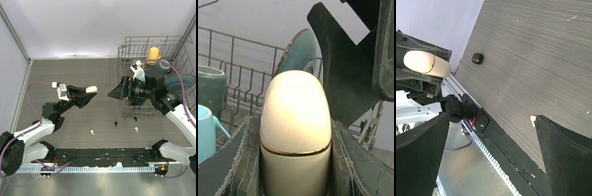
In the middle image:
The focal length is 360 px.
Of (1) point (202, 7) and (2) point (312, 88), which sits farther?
(1) point (202, 7)

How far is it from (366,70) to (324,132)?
202 mm

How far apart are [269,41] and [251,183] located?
2.517 ft

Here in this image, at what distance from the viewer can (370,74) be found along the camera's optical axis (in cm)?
30.1

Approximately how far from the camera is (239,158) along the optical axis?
3.98 inches

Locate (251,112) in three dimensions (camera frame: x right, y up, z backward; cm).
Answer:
(-10.0, -3.3, -82.7)

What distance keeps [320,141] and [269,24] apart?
752 mm

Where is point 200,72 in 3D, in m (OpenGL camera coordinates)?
(-0.178, 0.048, -0.678)

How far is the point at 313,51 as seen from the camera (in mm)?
683

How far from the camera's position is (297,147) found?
10.4 centimetres

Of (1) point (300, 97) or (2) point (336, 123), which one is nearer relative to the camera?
(1) point (300, 97)

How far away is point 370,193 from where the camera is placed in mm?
73

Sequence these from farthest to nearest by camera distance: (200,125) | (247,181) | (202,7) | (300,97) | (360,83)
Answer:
(202,7)
(200,125)
(360,83)
(300,97)
(247,181)

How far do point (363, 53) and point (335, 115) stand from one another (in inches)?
2.58

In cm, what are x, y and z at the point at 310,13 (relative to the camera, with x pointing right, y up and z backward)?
(1.3, 7.6, -32.0)

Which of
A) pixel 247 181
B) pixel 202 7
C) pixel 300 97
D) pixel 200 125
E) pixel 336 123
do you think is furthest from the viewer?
pixel 202 7

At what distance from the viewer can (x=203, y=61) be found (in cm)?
91.1

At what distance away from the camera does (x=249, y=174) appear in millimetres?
93

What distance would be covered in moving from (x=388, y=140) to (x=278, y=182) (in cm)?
76.5

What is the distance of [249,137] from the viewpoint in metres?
0.120

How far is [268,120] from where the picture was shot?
0.109m

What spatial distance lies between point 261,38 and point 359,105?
23.49 inches
